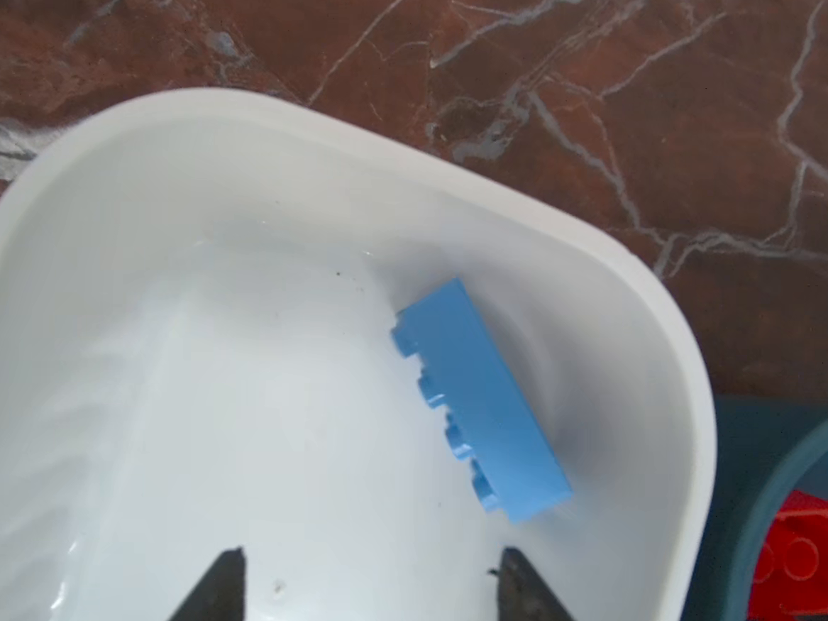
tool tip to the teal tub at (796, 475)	10.1 cm
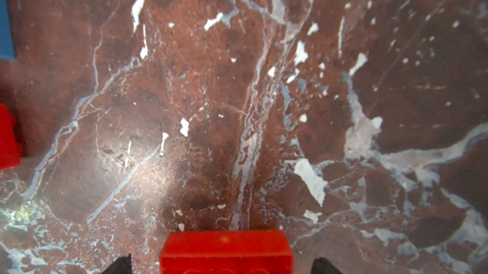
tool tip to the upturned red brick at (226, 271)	0.8 cm
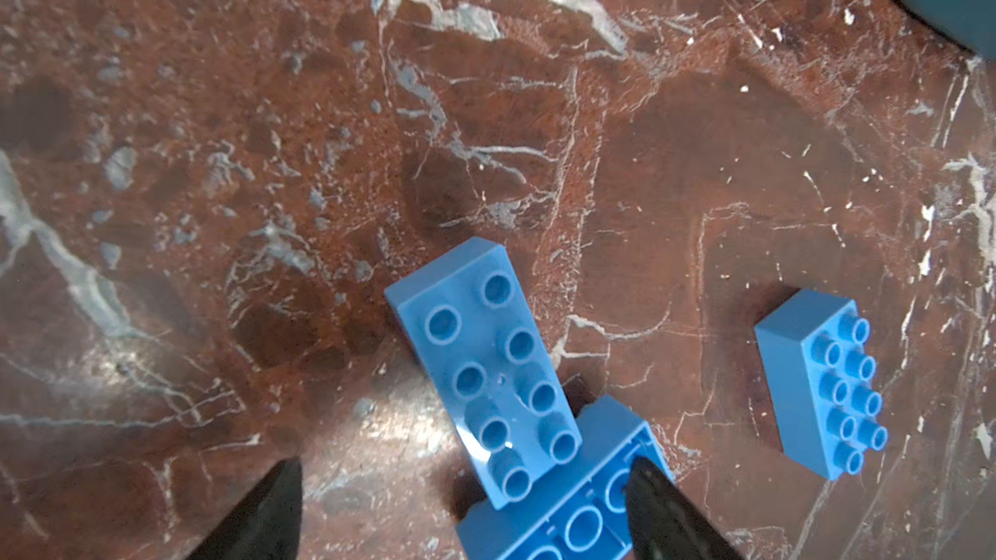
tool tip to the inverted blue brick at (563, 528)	5.4 cm
